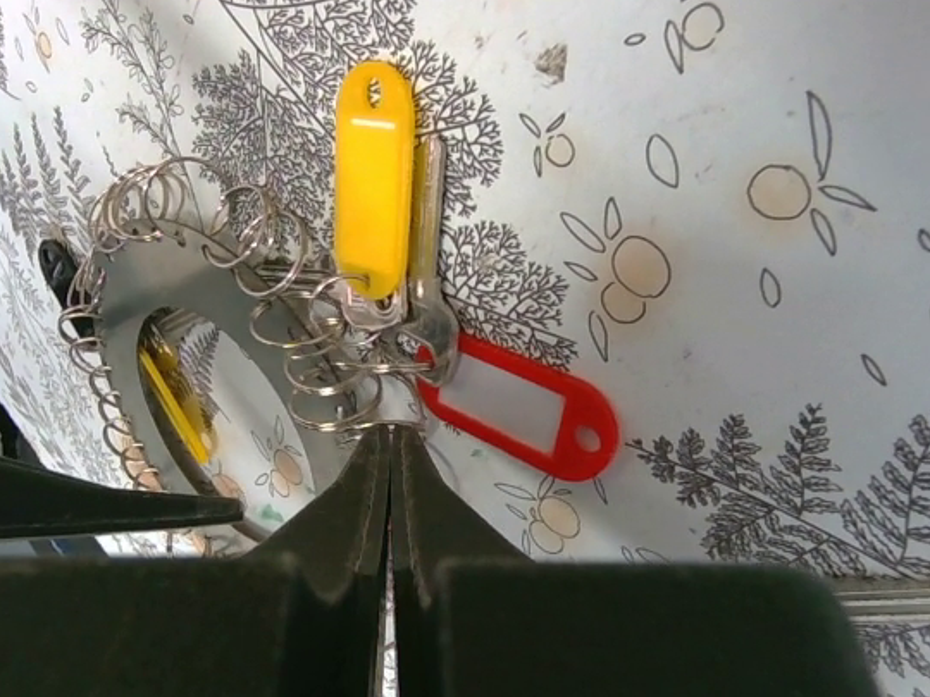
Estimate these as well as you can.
Would a gripper moving from the red tag at [588, 410] to the yellow key at [372, 135] need to go leftward in the frame?
yes

Which would a vertical shutter slit moving right-to-left across the frame expose first, the yellow key at [372, 135] or the red tag at [588, 410]?
the red tag

